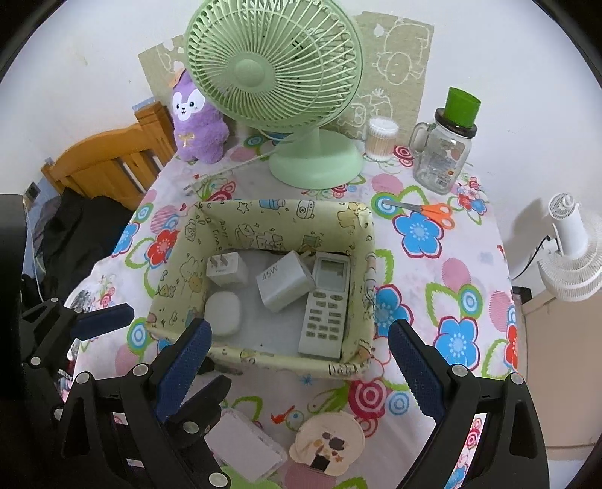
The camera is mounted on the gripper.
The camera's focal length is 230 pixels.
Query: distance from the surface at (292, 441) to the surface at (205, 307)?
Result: 0.186 m
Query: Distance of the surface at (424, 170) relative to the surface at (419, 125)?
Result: 0.080 m
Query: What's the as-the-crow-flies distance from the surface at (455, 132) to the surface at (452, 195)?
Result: 0.137 m
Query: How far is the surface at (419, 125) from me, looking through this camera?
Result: 0.297 m
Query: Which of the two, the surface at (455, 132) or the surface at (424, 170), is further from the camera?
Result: The surface at (424, 170)
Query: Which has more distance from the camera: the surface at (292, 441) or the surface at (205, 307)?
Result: The surface at (205, 307)
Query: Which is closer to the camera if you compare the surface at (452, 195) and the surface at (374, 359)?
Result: The surface at (374, 359)
